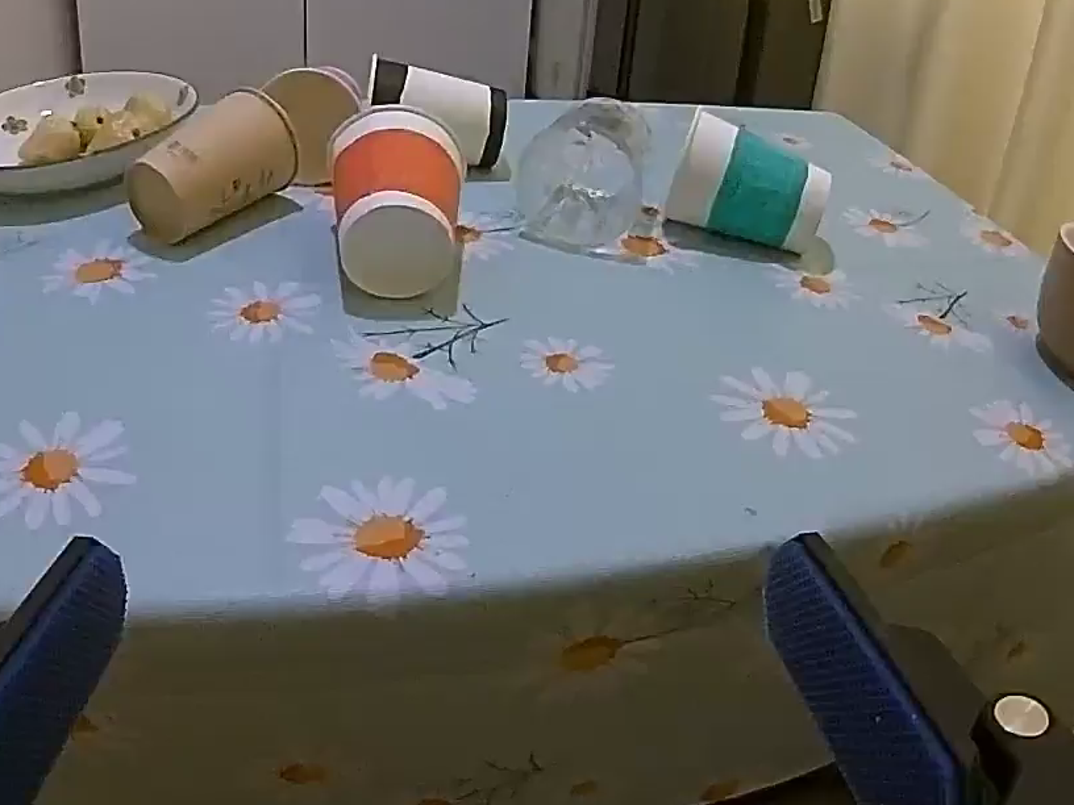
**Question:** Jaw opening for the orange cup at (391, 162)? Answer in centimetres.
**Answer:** 6.0

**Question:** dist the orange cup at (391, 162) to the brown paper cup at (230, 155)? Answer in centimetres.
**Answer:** 9.9

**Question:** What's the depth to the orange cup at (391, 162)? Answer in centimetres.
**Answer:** 39.3

